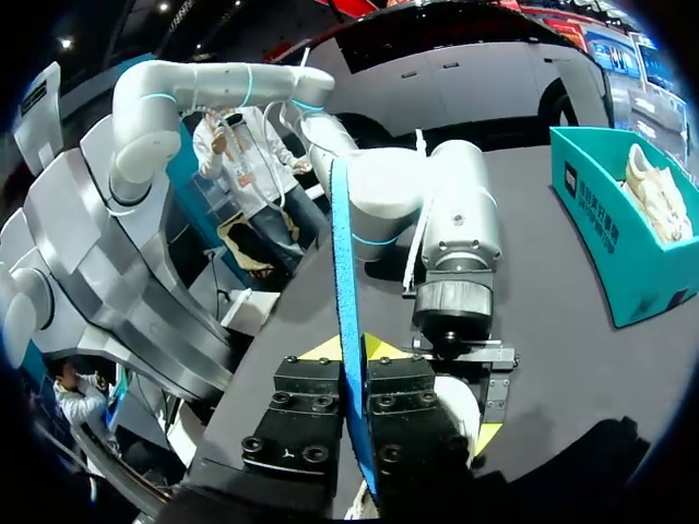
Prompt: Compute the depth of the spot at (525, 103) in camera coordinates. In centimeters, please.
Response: 143.8

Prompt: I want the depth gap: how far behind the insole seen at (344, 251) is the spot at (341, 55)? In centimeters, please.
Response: 166.6

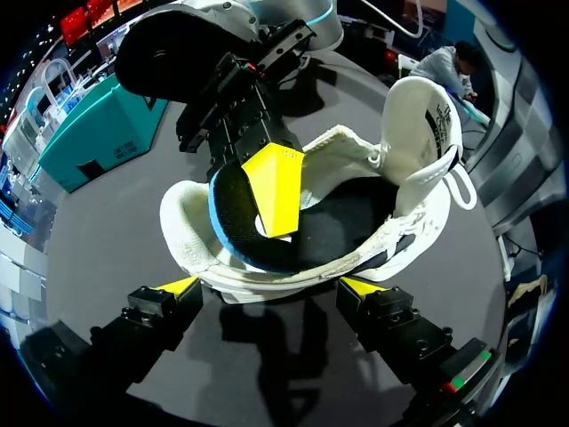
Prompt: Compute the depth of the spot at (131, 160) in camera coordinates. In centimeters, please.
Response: 26.4

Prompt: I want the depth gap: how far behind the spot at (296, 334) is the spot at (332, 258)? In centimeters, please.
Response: 2.7

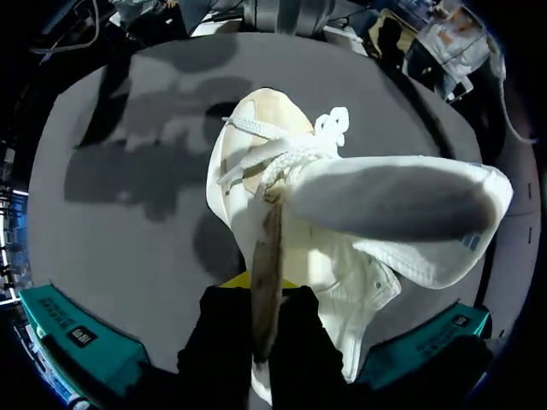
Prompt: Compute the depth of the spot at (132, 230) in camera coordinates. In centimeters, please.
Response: 20.1

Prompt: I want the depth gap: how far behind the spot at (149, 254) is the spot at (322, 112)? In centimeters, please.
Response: 3.5

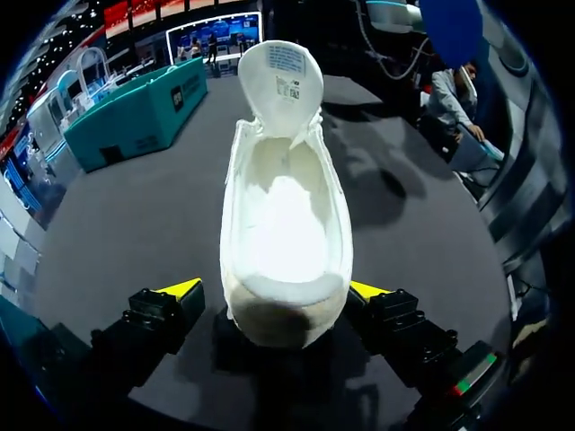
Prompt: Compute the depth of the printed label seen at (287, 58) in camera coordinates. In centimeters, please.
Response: 10.5

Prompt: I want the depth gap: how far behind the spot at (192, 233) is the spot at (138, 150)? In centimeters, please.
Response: 8.9

